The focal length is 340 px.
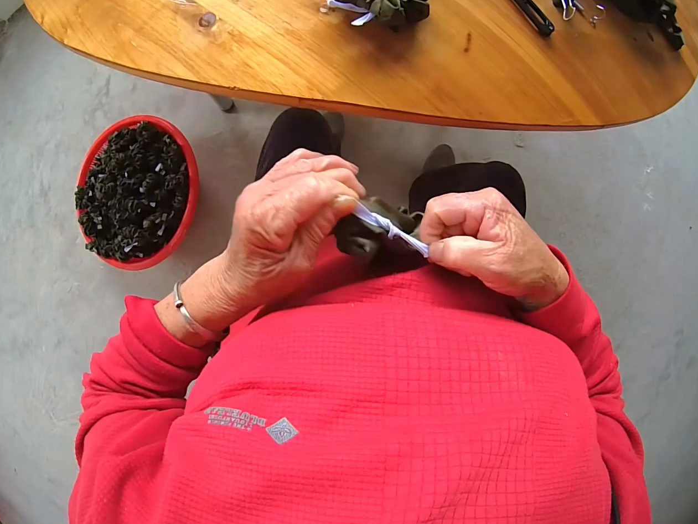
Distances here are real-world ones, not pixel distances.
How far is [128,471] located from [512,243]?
0.863 ft

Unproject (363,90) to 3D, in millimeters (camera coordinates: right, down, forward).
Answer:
(11, -127, 230)

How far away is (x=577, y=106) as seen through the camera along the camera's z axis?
0.236 m

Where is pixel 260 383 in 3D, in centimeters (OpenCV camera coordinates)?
(-4.8, 6.7, 17.4)

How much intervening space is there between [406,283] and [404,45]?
186 mm

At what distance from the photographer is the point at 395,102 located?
0.762 ft

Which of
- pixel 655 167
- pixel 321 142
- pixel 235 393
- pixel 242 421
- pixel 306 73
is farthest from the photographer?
pixel 655 167

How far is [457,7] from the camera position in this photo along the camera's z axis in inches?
8.80

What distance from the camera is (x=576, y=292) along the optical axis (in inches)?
8.74

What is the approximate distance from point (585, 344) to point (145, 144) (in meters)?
1.001

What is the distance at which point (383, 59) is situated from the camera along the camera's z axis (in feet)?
0.748

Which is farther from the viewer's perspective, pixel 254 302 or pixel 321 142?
pixel 321 142

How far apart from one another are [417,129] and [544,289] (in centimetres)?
81.5

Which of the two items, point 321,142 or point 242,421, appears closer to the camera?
point 242,421

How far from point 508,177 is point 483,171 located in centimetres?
4.6

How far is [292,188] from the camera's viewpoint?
19.6cm

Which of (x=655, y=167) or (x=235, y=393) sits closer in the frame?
(x=235, y=393)

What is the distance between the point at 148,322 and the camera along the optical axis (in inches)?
9.26

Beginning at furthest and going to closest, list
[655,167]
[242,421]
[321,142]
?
1. [655,167]
2. [321,142]
3. [242,421]

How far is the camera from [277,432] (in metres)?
0.154

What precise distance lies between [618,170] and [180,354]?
140.9cm

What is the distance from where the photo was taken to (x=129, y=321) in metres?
0.239

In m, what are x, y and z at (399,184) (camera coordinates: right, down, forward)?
(0.149, -0.224, 0.966)
